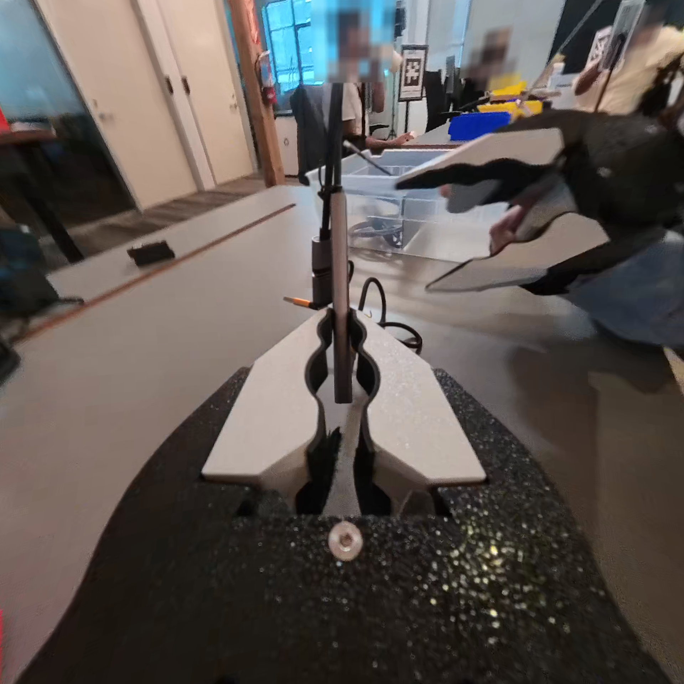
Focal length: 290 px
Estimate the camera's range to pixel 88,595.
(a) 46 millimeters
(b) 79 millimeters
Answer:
a
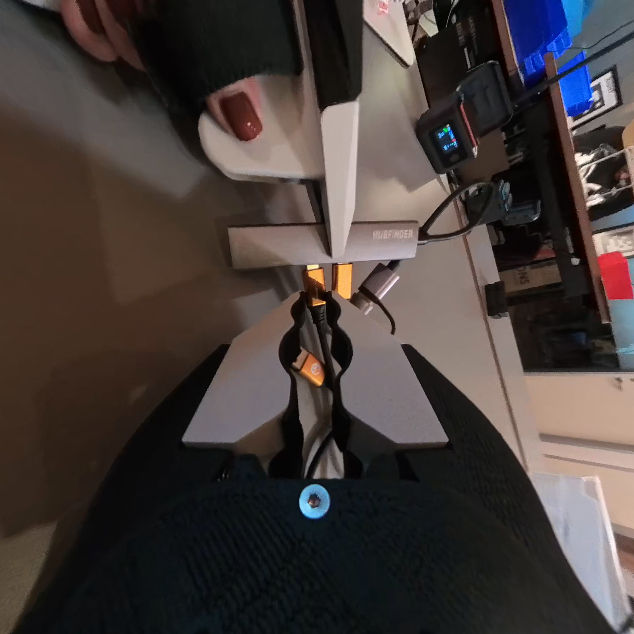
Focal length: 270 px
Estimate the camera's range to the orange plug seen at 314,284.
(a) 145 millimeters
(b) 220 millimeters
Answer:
a
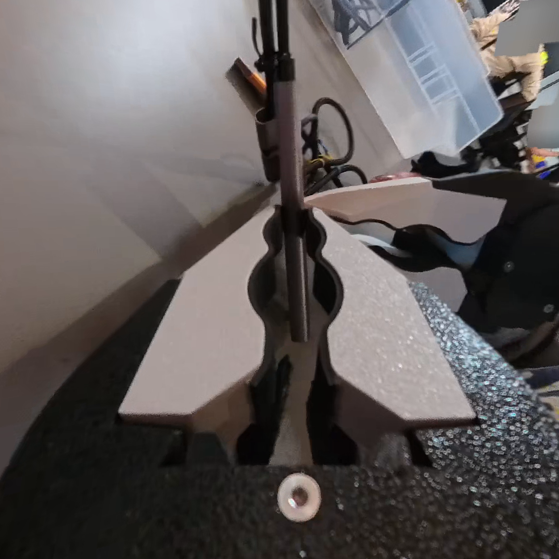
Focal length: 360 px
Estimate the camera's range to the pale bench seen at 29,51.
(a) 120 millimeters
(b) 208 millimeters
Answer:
a
